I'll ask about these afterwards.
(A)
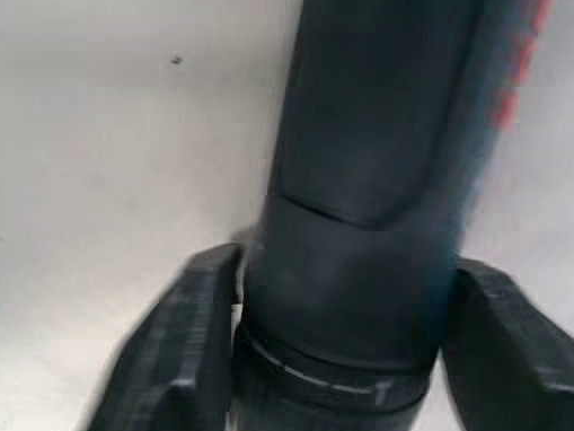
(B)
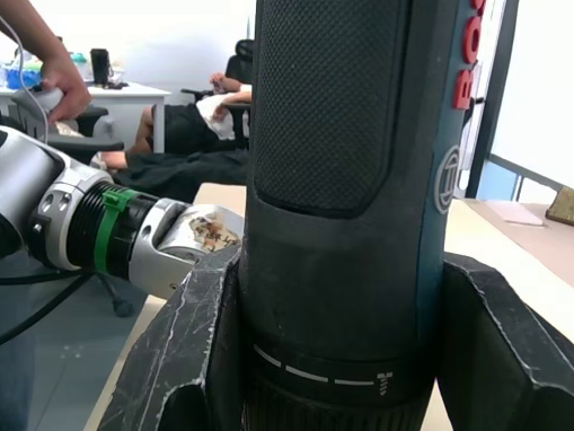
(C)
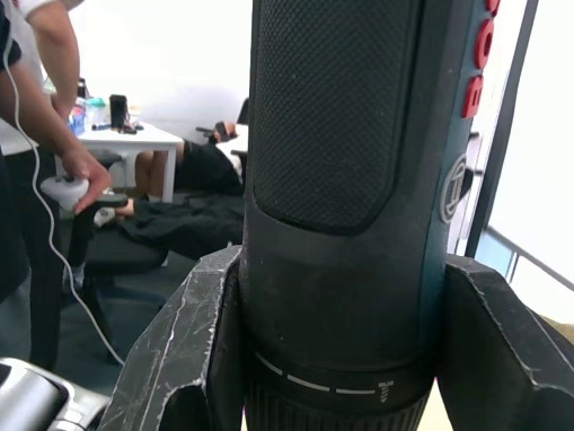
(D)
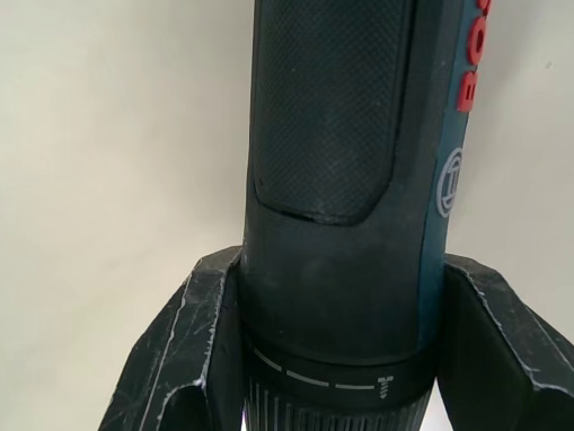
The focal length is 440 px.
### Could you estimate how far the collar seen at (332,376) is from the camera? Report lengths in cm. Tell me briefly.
Roughly 7.3 cm from the viewpoint.

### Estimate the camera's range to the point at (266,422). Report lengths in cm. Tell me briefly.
Roughly 8.2 cm.

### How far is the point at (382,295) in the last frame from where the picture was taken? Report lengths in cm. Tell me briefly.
Close to 6.8 cm.

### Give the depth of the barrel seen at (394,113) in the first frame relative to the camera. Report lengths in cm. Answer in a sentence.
That's 6.4 cm.

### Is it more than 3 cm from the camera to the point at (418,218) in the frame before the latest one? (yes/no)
Yes.

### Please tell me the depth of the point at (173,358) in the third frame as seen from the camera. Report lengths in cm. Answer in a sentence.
I'd estimate 6.1 cm.

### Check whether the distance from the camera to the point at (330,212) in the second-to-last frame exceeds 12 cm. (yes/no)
No.

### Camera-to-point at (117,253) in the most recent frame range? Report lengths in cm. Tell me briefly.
11.8 cm.

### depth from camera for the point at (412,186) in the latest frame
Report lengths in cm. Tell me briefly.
About 6.4 cm.

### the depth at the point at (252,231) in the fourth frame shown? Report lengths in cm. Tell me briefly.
Maybe 7.3 cm.

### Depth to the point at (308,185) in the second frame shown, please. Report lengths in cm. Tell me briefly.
Roughly 6.5 cm from the viewpoint.

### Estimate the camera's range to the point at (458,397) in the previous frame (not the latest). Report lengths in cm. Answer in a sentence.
The camera is 7.6 cm from the point at (458,397) in the previous frame (not the latest).

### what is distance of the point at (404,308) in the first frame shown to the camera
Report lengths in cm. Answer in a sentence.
The camera is 7.3 cm from the point at (404,308) in the first frame shown.

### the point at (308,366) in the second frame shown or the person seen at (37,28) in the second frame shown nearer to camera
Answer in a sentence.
The point at (308,366) in the second frame shown is nearer the lens.

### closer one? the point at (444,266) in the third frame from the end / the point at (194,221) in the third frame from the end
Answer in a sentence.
The point at (444,266) in the third frame from the end is closer to the camera.

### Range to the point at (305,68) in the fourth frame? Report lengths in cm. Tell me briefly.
6.2 cm from the camera.

